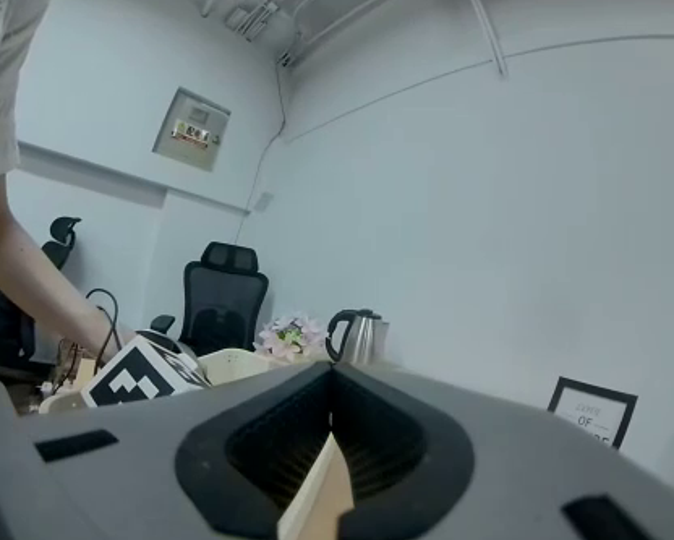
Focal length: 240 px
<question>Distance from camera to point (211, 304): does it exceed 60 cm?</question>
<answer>yes</answer>
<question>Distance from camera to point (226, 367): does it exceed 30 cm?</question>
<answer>yes</answer>
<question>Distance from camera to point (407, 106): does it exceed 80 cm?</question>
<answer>yes</answer>
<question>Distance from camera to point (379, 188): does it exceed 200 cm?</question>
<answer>no</answer>
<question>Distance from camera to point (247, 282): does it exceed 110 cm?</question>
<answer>yes</answer>
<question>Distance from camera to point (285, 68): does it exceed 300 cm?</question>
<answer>no</answer>
